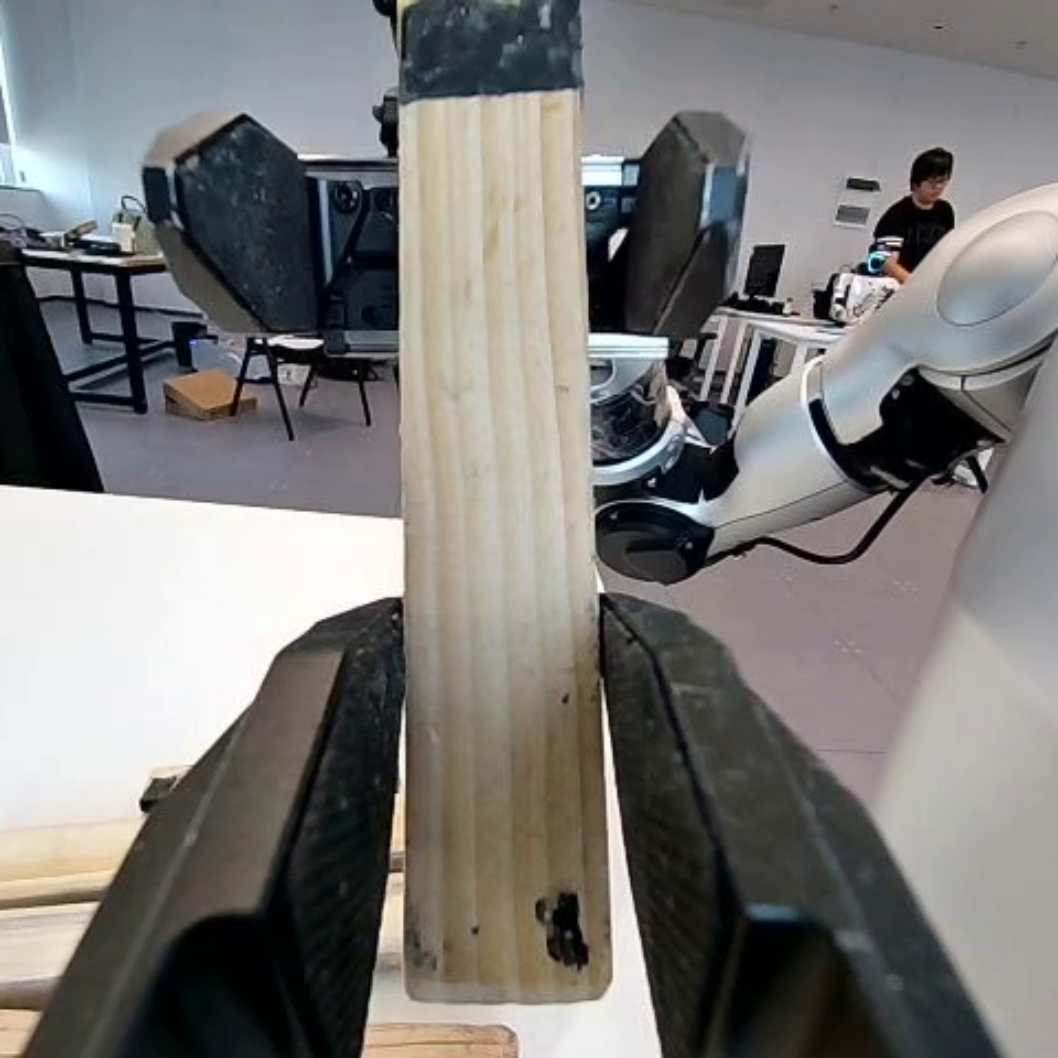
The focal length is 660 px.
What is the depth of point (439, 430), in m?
0.096
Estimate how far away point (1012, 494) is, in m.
0.264
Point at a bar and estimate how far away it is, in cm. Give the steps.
Pixel: (494, 549)
Endpoints: (403, 502), (592, 500)
Size in pixels = sqrt((592 - 403)**2 + (502 - 500)**2) = 189 px
Real size ~ 2.7 cm
Distance = focal length * real size / size in pixels = 660 * 2.7 / 189 = 9.4 cm
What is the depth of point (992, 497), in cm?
27.6
